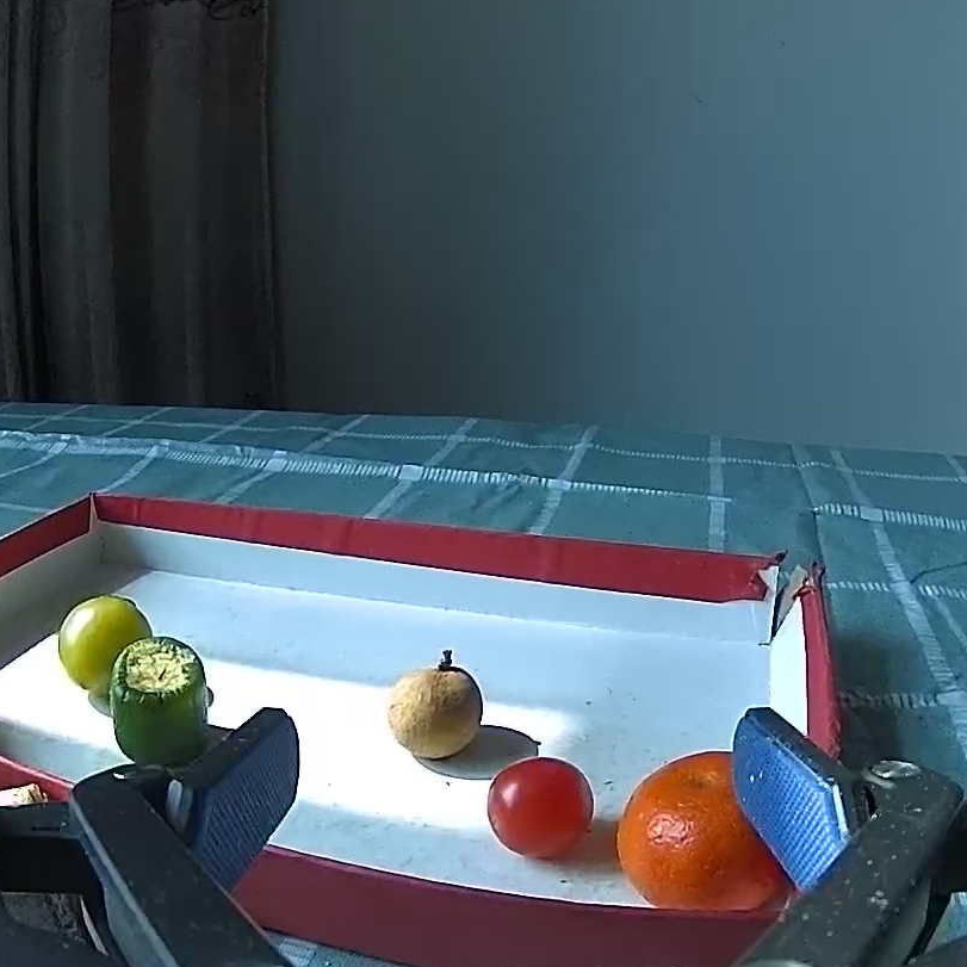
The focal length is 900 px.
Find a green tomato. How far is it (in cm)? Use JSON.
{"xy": [99, 627], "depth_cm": 27.8}
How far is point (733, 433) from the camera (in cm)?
113.6
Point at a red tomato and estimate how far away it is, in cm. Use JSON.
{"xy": [537, 805], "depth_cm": 21.9}
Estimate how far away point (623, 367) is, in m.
1.18
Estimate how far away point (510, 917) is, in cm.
16.7
